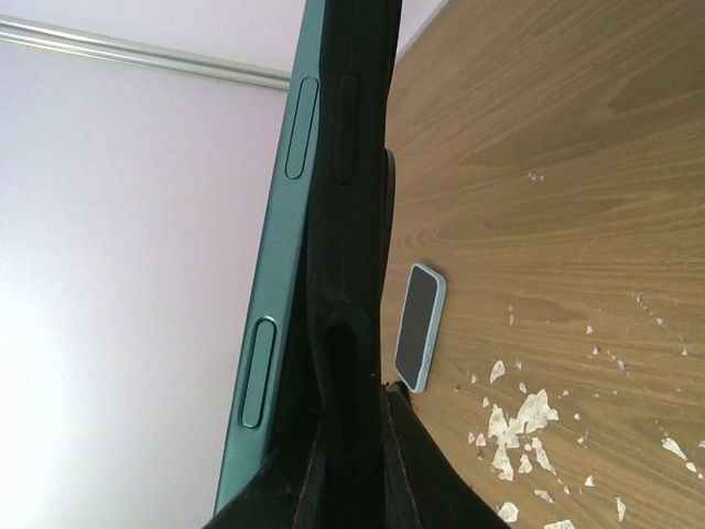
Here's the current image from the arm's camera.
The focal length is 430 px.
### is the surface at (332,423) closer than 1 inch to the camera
No.

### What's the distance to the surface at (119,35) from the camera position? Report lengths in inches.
It's 27.9 inches away.

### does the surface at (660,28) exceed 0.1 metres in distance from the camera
Yes.

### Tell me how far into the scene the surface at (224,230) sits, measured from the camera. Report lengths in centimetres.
77.7 centimetres, roughly.

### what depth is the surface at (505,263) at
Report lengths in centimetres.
I'd say 39.4 centimetres.

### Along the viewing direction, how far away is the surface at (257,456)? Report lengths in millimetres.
71 millimetres, roughly.

